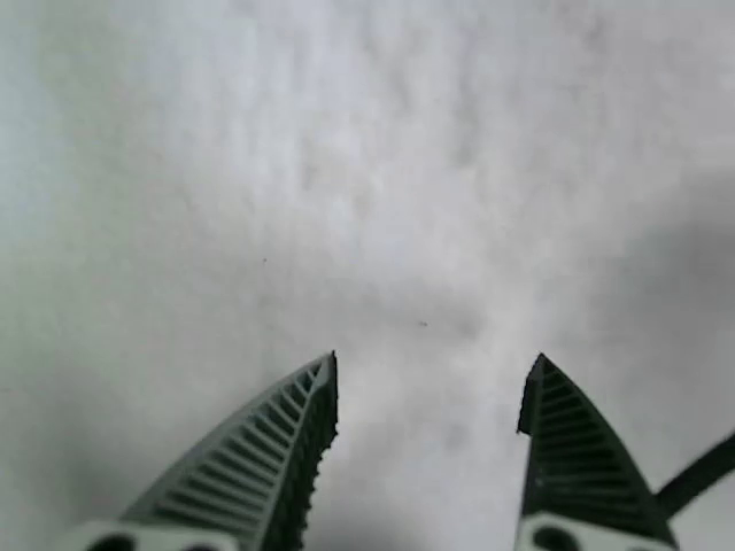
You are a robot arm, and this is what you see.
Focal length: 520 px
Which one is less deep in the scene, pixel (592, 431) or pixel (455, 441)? pixel (592, 431)
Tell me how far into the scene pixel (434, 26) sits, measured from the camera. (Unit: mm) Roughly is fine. 136
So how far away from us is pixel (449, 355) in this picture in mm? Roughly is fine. 146
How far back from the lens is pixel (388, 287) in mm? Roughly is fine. 146
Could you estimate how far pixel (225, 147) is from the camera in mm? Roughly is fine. 148
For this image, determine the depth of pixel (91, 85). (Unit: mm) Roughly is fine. 152
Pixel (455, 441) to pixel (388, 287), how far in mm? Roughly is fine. 48
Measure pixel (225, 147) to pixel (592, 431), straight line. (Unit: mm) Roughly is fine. 117
